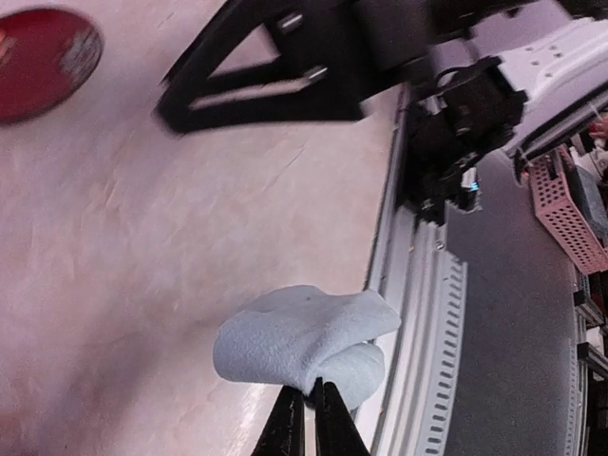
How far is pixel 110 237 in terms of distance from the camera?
0.654 ft

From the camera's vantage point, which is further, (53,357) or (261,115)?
(53,357)

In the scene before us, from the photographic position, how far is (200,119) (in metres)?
0.129

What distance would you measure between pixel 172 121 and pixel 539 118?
0.638m

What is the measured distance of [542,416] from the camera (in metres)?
0.335

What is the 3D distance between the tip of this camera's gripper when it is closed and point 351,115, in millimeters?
101

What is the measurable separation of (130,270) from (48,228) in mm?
66

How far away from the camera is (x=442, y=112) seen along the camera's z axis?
0.349 m

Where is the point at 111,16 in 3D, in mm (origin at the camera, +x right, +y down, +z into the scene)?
(-208, -229, 269)

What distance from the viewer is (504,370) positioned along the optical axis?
0.326m

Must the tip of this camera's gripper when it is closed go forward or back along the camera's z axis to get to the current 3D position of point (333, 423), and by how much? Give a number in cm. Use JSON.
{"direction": "back", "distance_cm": 2.5}

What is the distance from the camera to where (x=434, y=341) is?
0.292 metres

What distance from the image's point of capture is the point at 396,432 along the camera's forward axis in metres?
0.237

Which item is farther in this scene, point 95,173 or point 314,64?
point 95,173

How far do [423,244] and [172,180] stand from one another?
252 mm

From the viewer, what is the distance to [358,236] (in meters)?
0.302

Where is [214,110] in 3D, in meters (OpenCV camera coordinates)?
(-0.036, -0.047, 0.126)

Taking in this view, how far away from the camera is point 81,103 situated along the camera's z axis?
0.221m

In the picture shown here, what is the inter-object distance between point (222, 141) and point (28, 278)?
0.615ft

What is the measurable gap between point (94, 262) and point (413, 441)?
0.937 feet

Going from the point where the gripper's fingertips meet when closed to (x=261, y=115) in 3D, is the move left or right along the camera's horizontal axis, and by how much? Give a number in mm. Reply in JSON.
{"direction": "left", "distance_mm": 18}

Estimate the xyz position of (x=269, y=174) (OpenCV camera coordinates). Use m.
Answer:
(-0.030, -0.046, 0.283)

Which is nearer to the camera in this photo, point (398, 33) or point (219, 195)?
point (398, 33)

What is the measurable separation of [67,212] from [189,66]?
0.483 feet

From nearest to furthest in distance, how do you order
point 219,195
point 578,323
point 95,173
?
point 95,173
point 219,195
point 578,323

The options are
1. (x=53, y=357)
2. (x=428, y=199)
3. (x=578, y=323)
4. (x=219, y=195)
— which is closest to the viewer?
(x=53, y=357)

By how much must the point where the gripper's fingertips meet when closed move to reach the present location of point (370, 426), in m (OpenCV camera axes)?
(0.050, 0.105, 0.137)
